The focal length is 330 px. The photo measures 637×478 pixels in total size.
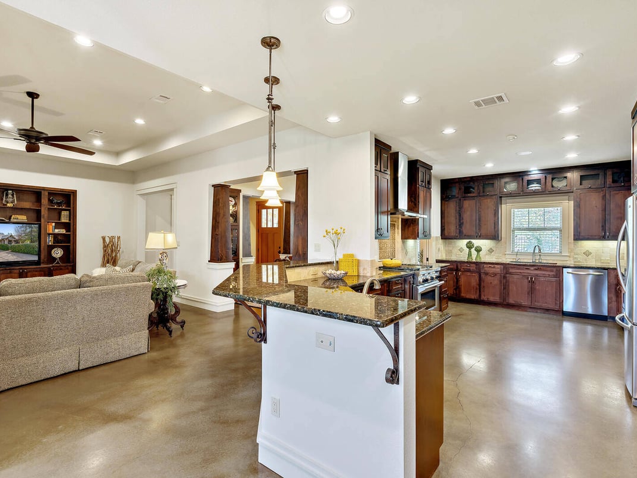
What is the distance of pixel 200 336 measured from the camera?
175 inches

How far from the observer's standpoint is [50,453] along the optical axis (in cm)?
207

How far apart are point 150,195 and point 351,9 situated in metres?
7.10

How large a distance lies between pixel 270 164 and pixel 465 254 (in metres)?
6.11

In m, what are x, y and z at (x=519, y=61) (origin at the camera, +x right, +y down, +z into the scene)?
(1.55, -1.36, 2.53)

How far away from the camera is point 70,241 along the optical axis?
681 centimetres

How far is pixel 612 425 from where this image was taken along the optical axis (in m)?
2.41

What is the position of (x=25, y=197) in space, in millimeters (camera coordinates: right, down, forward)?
(-5706, -808, 6403)

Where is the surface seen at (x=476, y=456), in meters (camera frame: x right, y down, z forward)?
(0.98, 1.35, 2.03)

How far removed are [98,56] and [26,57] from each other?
0.70 metres

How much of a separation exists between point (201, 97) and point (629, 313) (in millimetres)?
4914

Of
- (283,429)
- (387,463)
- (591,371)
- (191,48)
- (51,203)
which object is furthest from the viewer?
(51,203)

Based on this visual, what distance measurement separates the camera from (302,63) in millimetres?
2553

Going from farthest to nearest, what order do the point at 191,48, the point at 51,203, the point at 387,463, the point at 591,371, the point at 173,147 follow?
the point at 51,203, the point at 173,147, the point at 591,371, the point at 191,48, the point at 387,463

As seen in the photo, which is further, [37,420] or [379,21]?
[37,420]

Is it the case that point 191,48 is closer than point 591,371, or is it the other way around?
point 191,48

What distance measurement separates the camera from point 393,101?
3.28 m

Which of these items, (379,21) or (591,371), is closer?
(379,21)

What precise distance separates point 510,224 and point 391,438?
6753 millimetres

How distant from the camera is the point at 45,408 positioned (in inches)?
102

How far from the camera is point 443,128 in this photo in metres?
4.08

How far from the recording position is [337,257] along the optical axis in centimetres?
440

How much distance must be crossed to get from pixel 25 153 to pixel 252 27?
6.45m
